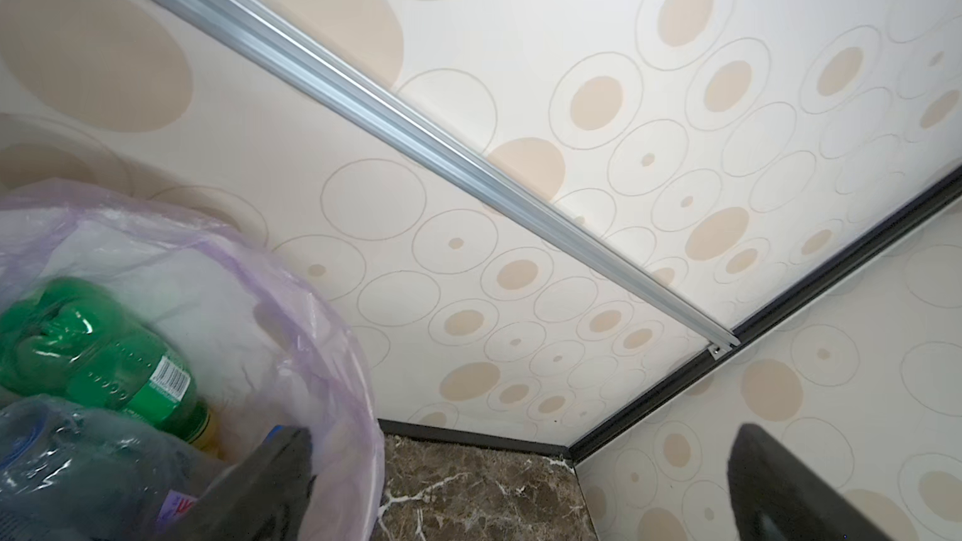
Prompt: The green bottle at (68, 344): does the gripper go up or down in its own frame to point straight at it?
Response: down

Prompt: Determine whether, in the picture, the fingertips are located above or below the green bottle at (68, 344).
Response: Below.

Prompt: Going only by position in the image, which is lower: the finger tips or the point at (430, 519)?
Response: The point at (430, 519).

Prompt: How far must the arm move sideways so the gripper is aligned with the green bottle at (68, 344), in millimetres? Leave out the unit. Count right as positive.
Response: -270

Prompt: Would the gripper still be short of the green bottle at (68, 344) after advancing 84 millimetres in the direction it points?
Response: Yes.

